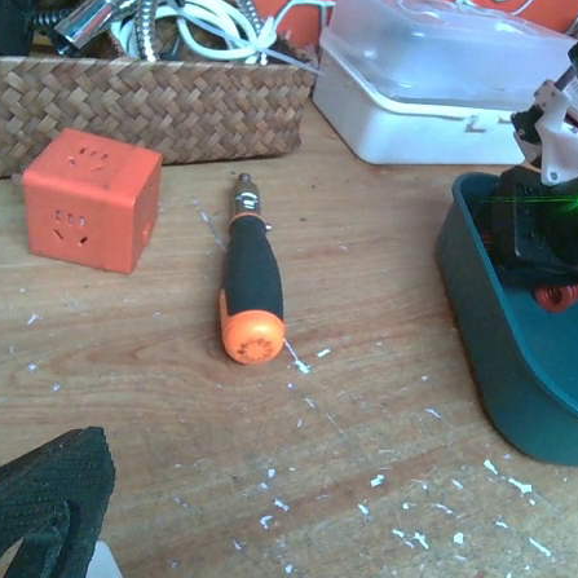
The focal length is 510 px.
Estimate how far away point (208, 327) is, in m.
0.304
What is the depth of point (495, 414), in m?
0.306
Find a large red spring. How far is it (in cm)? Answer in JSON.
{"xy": [555, 299], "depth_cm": 41.4}
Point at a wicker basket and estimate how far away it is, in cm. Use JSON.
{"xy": [197, 111], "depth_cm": 37.7}
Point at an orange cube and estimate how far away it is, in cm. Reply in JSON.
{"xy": [93, 186], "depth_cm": 27.4}
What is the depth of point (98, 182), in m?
0.277
